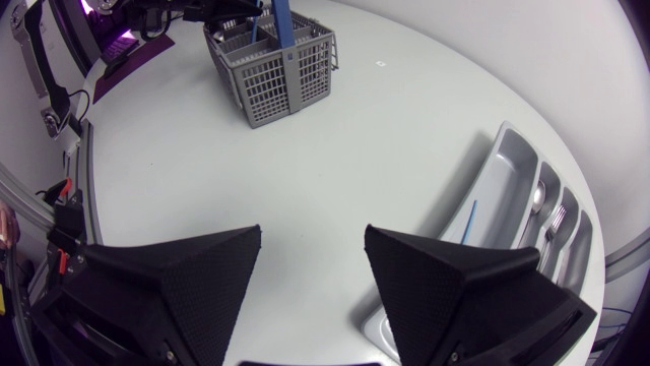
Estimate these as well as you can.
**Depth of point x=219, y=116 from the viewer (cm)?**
About 36.0 cm

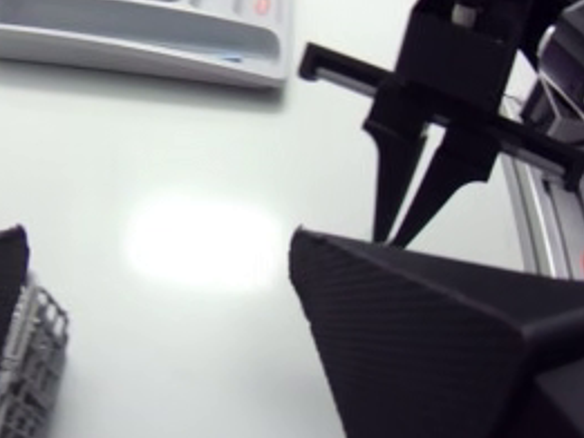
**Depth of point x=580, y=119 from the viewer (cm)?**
About 42.6 cm

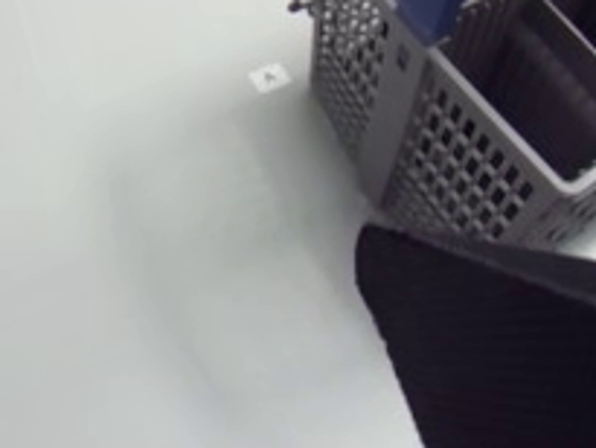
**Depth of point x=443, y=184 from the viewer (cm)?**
About 23.7 cm

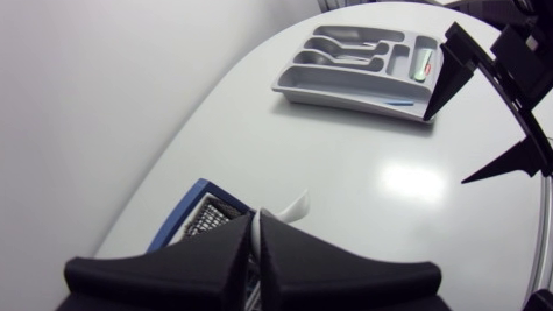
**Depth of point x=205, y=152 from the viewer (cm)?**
About 63.6 cm

